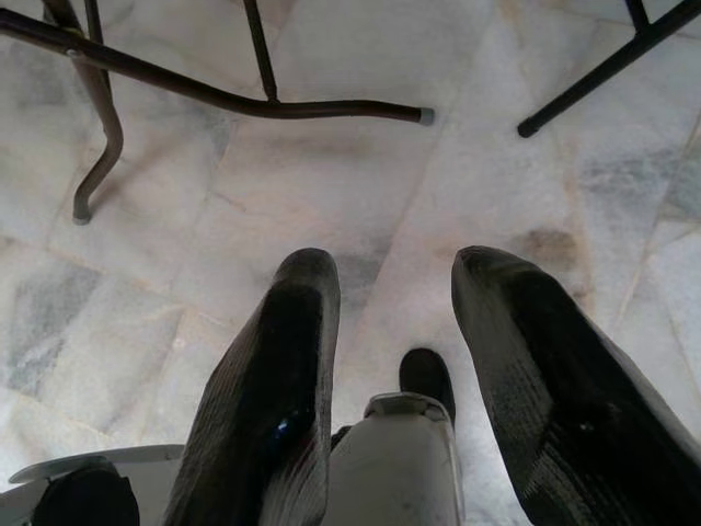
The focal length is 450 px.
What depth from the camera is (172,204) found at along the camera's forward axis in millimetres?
768

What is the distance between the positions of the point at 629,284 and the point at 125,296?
2.594ft

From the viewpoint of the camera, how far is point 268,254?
712 millimetres

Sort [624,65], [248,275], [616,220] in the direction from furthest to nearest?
[248,275]
[616,220]
[624,65]

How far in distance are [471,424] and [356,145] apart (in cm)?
45.3

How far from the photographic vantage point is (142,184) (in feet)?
2.593

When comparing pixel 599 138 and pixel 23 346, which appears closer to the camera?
pixel 599 138

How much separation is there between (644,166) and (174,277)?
0.742m

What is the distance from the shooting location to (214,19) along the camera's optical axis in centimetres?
82.5

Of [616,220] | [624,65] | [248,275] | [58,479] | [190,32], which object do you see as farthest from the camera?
[190,32]

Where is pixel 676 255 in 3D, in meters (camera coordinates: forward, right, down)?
(0.600, 0.443, -0.008)

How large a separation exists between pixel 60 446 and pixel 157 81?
642 mm

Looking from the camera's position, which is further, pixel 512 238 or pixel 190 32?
pixel 190 32

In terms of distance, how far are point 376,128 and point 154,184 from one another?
40.4 centimetres

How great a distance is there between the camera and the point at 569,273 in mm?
622

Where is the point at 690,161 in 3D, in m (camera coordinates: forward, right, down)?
(0.611, 0.471, -0.139)

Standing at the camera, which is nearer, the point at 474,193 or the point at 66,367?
the point at 474,193

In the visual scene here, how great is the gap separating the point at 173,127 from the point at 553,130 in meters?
0.639

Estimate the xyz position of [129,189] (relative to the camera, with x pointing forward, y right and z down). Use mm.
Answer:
(796, -401, -131)

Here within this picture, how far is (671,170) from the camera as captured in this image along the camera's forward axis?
2.014 feet

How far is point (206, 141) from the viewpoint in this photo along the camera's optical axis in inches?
30.42

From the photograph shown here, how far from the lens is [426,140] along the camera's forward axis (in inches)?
26.96

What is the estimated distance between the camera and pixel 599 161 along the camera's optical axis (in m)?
0.633
